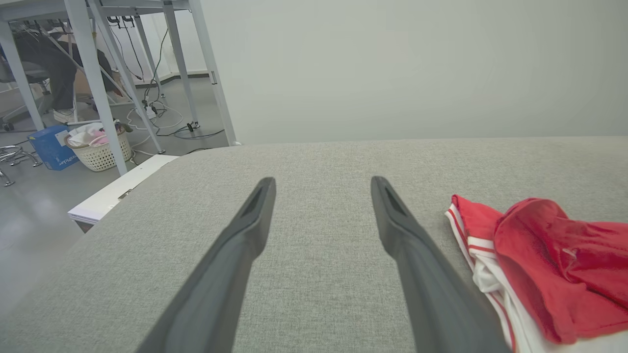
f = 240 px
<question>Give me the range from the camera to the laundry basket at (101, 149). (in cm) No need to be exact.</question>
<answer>About 115cm.</answer>
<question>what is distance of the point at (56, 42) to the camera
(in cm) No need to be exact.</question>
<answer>The camera is 169cm from the point at (56, 42).</answer>
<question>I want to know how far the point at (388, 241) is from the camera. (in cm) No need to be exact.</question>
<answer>Maybe 9cm.</answer>
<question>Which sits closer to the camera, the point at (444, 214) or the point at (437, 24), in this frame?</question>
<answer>The point at (444, 214), it seems.</answer>
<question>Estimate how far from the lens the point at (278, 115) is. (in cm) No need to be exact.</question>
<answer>The point at (278, 115) sits about 69cm away.</answer>
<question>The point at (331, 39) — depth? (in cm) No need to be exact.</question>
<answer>I'd estimate 56cm.</answer>
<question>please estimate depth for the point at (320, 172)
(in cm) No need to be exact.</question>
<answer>Looks like 35cm.</answer>
